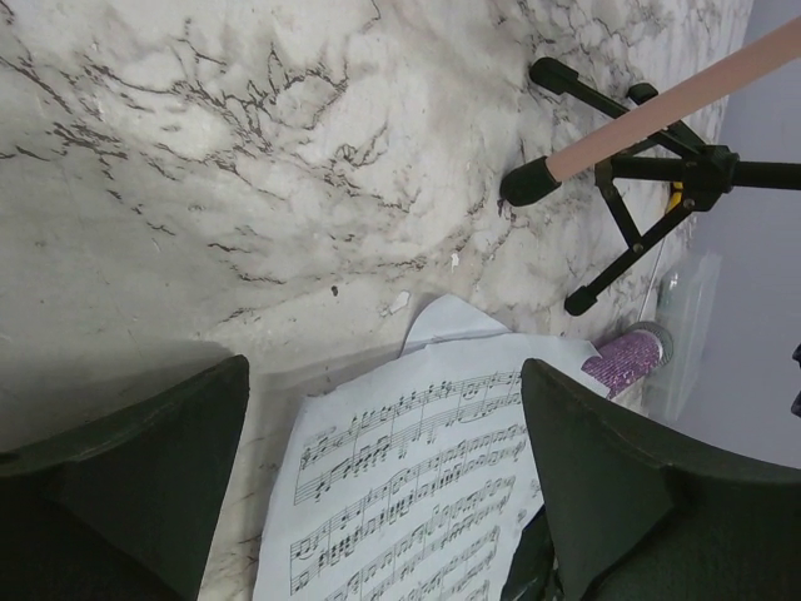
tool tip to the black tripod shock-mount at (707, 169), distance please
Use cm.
23.5 centimeters
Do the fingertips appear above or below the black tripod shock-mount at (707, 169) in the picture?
below
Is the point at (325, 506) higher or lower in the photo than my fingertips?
lower
